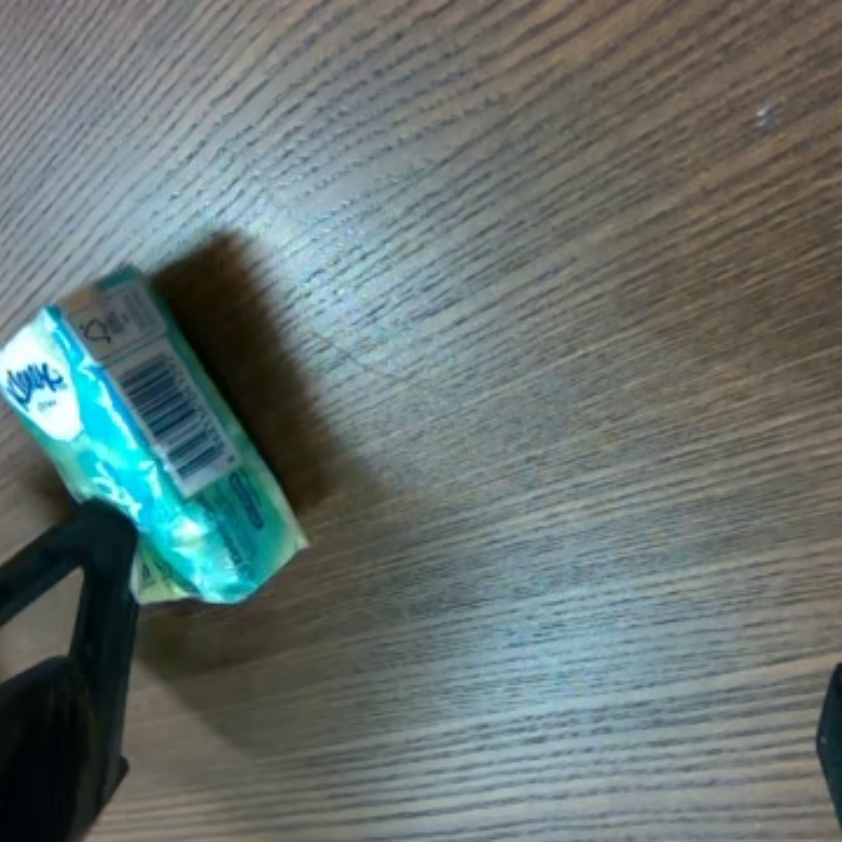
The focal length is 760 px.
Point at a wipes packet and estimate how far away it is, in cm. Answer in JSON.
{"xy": [97, 373], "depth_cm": 14.9}
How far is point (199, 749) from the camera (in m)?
0.258
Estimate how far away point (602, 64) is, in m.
0.117
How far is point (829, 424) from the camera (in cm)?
12.6
